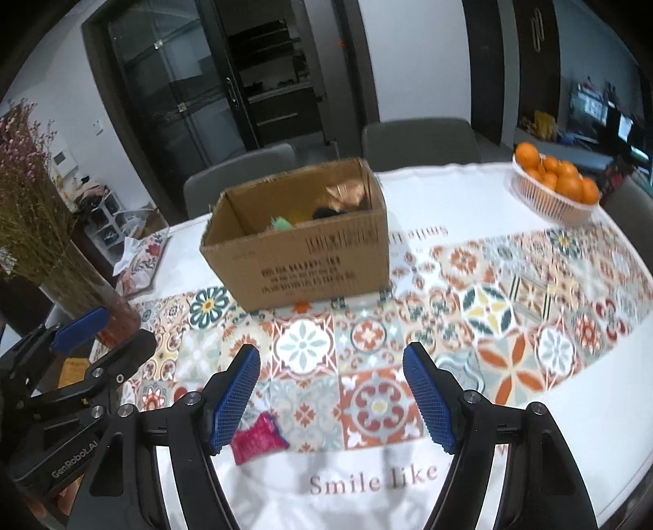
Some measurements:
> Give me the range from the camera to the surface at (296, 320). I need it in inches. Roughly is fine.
15 inches
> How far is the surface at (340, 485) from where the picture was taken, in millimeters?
216 millimeters
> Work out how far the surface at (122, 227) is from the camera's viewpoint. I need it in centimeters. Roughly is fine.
131 centimeters
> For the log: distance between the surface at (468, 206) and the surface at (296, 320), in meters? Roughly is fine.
0.42 meters
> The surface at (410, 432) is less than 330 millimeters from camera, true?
yes
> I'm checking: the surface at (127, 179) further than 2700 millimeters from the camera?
no
